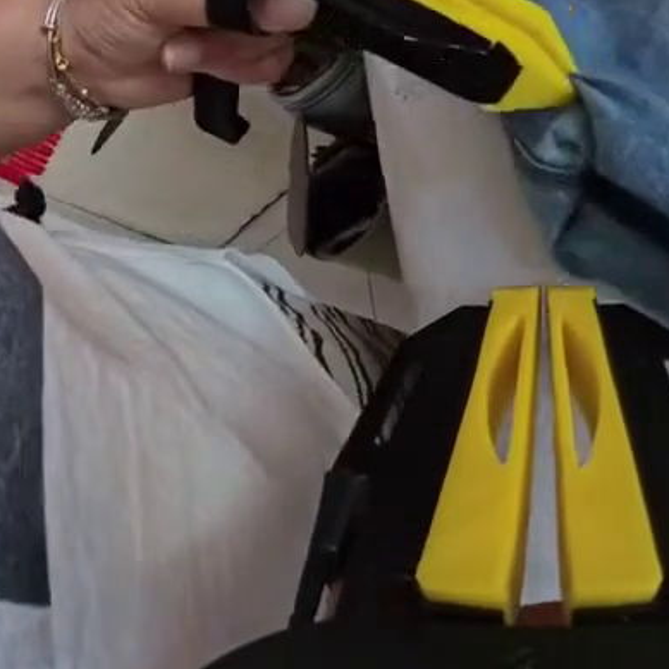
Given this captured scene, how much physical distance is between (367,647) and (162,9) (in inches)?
6.91

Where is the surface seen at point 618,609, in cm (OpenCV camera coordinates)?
(3.4, 3.8, 5.0)

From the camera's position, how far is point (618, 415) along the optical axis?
2.85 inches

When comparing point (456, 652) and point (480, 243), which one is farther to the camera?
point (480, 243)

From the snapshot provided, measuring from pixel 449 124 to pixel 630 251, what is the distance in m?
0.128

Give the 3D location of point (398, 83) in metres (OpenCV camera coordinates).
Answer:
(0.030, -0.150, 0.267)

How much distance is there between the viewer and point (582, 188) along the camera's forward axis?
152 mm

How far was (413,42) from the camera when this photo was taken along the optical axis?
4.68 inches

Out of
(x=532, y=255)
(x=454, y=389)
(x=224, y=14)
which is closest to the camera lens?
(x=454, y=389)

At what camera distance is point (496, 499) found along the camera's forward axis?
69 millimetres

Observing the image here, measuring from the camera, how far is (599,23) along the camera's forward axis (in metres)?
0.166

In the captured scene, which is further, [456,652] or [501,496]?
[501,496]

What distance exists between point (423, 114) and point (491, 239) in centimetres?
9.3

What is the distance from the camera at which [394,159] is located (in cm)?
25.8

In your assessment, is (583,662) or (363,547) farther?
(363,547)

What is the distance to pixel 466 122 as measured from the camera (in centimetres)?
22.4

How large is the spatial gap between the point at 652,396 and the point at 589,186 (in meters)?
0.106

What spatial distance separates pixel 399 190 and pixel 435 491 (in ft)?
0.678

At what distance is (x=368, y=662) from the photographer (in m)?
0.051

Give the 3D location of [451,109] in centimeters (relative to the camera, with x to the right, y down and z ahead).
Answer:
(5.6, -11.9, 23.3)

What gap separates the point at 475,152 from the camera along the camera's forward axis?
21.6 centimetres

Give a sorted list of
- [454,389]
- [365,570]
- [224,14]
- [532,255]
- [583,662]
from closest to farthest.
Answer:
[583,662]
[365,570]
[454,389]
[224,14]
[532,255]
